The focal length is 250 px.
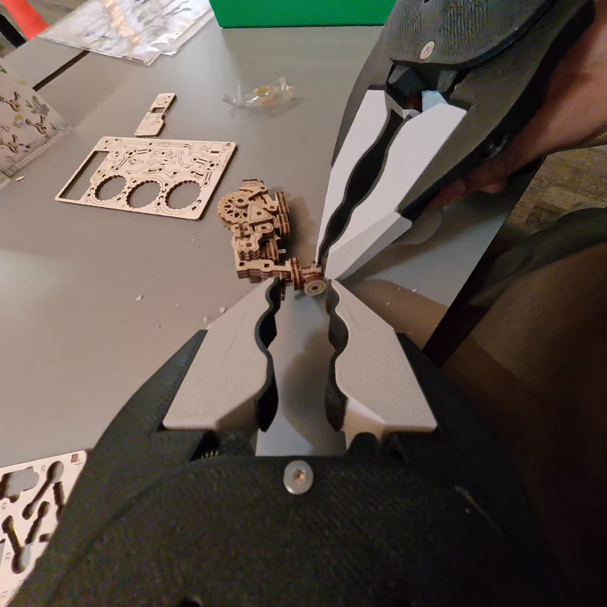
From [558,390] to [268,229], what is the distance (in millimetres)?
161

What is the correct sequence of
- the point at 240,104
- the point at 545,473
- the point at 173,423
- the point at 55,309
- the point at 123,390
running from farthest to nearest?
the point at 240,104 > the point at 55,309 > the point at 123,390 > the point at 545,473 > the point at 173,423

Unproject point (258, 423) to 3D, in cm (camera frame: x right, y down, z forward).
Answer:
(-1.3, 3.4, 7.2)

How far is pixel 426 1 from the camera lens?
0.346ft

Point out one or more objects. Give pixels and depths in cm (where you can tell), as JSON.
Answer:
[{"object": "partly built wooden model", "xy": [256, 229], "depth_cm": 16.4}, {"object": "small wooden strip", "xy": [156, 115], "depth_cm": 27.7}, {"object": "clear plastic bag", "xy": [262, 95]}, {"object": "green box", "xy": [295, 13], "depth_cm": 29.0}, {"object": "grey table", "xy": [98, 328], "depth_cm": 18.8}]

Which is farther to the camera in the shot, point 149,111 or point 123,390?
point 149,111

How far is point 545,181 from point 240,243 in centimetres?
135.0

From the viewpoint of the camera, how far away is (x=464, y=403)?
69 millimetres

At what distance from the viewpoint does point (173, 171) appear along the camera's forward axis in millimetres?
238

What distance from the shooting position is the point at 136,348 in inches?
6.96

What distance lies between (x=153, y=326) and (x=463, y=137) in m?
0.202

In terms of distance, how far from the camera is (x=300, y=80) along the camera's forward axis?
0.262 meters

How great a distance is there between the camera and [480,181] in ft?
0.393

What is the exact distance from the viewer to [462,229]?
17.1 cm

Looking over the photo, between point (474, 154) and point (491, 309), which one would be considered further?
point (491, 309)

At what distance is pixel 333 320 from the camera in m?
0.104

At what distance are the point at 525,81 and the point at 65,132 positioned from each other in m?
0.427

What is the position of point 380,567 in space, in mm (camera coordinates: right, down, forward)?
(12, 41, 40)
